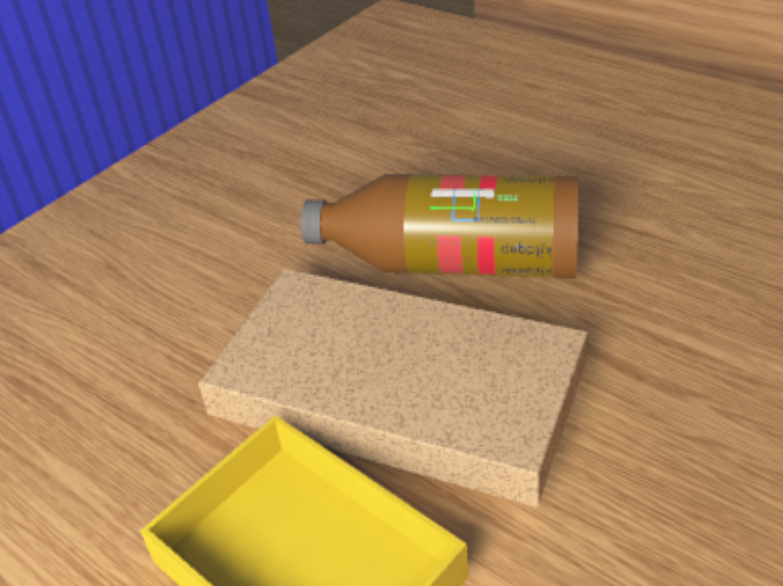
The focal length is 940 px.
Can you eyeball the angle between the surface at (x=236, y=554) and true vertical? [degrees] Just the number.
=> 90
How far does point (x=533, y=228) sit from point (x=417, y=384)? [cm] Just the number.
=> 13.0
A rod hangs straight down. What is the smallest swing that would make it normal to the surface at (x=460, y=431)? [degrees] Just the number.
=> 0
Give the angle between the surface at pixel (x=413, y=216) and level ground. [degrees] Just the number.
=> 44
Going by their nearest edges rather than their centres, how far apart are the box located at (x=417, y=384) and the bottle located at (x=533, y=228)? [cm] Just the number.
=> 2.5
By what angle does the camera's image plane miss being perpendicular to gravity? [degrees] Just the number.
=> 49
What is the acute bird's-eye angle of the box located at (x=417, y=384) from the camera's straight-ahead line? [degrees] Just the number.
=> 63
